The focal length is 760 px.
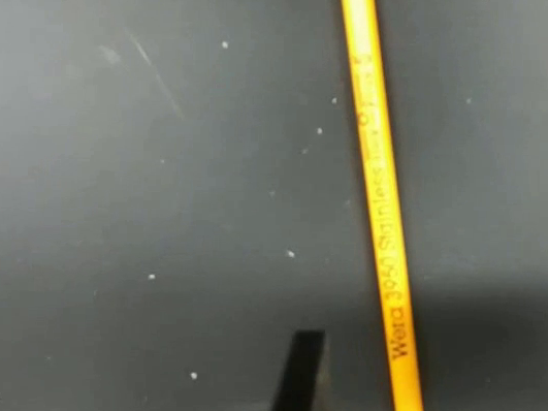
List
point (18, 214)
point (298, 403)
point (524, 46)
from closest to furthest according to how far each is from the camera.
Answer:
point (298, 403), point (524, 46), point (18, 214)

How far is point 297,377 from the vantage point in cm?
13.3

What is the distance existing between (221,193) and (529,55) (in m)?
0.089

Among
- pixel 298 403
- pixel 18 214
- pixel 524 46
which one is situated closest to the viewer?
pixel 298 403

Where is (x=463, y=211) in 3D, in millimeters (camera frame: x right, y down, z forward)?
(52, 1, 202)

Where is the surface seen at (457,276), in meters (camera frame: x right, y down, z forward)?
(0.051, 0.020, 0.206)

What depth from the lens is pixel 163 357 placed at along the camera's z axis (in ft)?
0.719

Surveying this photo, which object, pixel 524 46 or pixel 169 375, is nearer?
pixel 524 46

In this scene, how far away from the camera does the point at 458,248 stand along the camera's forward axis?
0.204m

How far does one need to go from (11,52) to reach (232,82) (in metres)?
0.055

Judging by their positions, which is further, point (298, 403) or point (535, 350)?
point (535, 350)

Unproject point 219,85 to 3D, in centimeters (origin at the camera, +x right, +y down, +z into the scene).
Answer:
(-1.3, -3.1, 20.3)

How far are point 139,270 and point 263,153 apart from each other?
4.7 centimetres

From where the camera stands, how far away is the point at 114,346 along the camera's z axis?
0.220m

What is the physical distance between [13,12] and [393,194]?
0.343ft

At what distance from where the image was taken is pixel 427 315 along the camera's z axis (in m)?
0.209

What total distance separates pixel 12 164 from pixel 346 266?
91mm

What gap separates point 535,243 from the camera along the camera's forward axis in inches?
7.94

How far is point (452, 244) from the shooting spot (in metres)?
0.204

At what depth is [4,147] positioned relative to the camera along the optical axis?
0.212 meters

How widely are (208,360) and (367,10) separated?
0.344 feet

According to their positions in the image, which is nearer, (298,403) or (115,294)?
(298,403)

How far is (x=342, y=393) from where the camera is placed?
8.50 inches
